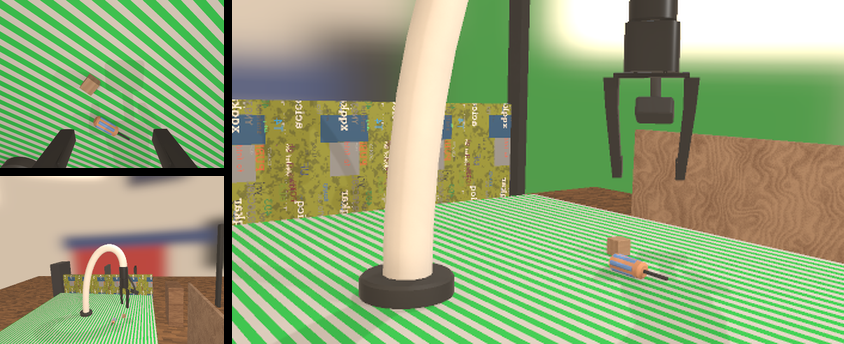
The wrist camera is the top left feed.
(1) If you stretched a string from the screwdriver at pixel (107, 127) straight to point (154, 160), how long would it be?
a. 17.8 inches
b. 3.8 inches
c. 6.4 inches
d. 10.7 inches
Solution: c
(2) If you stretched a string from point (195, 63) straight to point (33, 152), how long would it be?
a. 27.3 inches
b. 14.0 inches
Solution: b
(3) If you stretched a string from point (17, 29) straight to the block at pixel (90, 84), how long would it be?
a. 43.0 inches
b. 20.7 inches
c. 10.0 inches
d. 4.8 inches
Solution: d
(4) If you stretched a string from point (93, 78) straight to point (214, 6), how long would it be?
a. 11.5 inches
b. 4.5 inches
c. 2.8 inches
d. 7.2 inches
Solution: d
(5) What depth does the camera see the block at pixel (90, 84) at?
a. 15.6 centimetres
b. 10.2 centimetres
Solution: a
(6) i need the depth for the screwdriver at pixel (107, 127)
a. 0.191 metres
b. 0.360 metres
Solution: a
